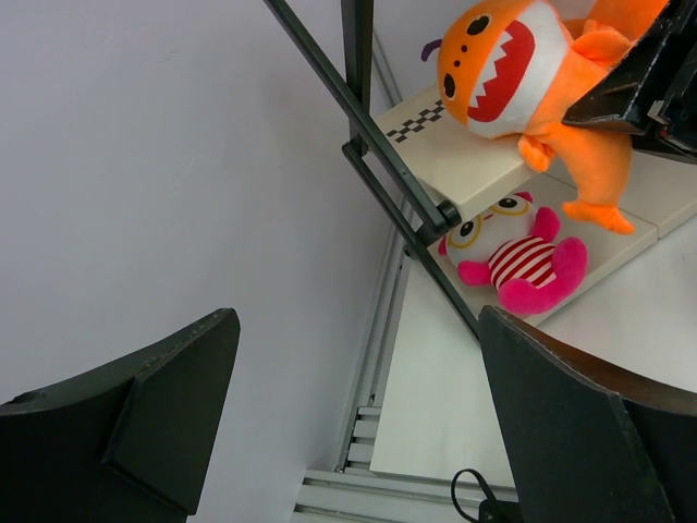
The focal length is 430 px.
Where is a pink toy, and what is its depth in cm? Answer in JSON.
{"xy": [504, 250], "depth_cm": 49.7}
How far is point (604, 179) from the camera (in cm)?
33.7
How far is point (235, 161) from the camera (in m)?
0.482
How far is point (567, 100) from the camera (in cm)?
33.3
